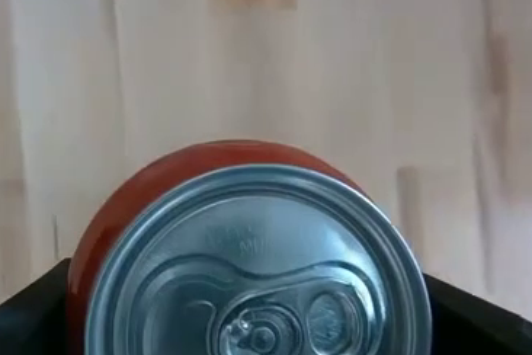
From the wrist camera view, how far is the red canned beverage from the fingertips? It measures 3.5 cm.
